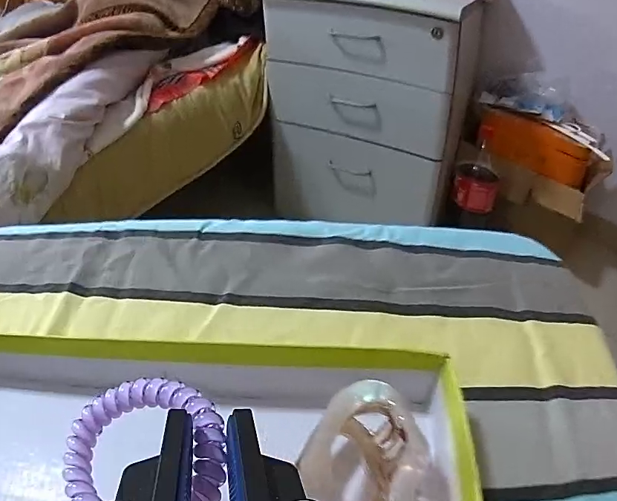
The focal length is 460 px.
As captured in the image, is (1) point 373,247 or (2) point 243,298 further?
(1) point 373,247

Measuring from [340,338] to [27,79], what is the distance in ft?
2.73

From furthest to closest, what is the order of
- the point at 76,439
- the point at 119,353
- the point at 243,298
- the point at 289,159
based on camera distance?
the point at 289,159 → the point at 243,298 → the point at 119,353 → the point at 76,439

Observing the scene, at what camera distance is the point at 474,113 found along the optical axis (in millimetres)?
1033

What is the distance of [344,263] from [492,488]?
0.489 feet

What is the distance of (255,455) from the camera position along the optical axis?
0.302ft

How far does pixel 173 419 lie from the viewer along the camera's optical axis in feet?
0.34

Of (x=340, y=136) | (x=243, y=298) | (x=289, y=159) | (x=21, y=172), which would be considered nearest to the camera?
(x=243, y=298)

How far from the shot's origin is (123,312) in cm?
23.0

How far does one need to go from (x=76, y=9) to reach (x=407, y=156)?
2.968 feet

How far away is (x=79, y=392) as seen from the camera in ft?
0.60

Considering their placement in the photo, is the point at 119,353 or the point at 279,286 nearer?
the point at 119,353

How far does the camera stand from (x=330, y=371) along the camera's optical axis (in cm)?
18.2

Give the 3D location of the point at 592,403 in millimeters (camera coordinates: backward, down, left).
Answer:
(-198, 71, -155)

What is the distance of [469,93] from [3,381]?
3.601ft

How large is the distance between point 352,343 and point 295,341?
28 millimetres

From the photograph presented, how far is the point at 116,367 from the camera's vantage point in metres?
0.18

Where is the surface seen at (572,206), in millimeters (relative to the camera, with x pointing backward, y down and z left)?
(-936, -119, -623)

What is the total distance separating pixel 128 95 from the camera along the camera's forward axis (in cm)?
75.0

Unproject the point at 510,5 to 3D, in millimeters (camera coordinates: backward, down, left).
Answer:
(-986, -638, -557)

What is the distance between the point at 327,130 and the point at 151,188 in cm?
38.8

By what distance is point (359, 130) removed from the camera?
2.993ft

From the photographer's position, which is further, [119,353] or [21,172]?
[21,172]
